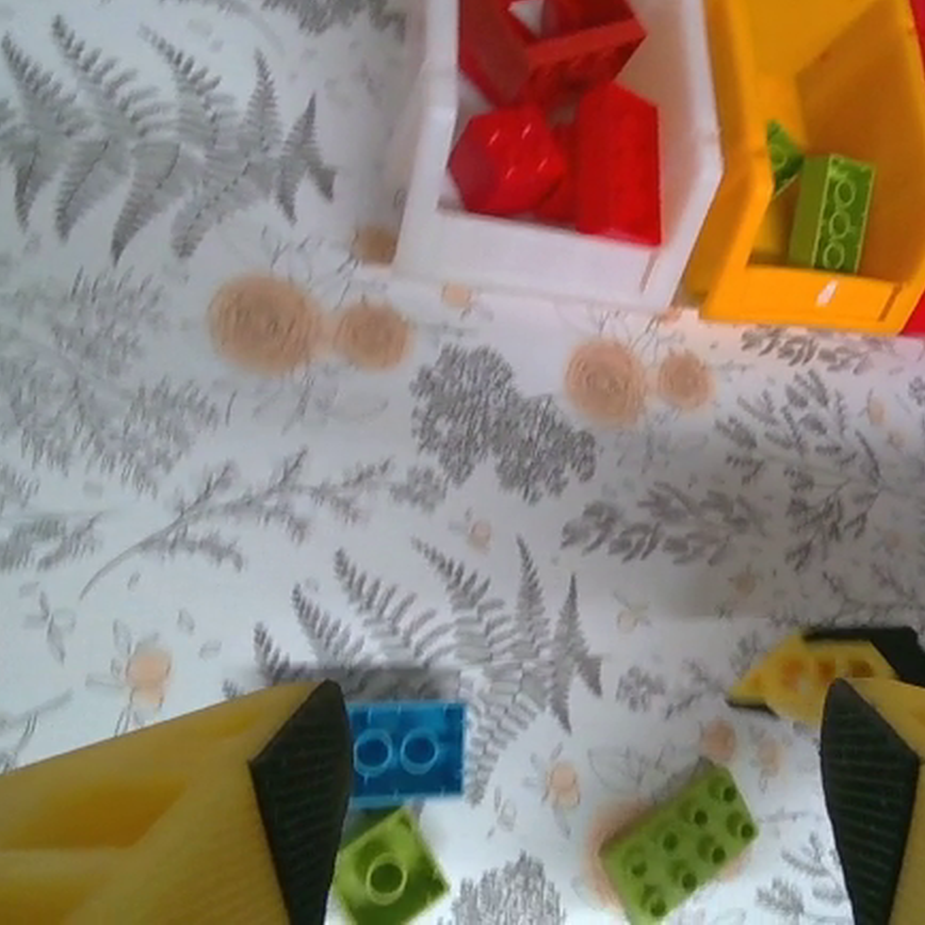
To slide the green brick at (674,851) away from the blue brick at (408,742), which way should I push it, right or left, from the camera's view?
Right.
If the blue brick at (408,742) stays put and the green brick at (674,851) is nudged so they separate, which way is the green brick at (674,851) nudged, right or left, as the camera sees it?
Right.
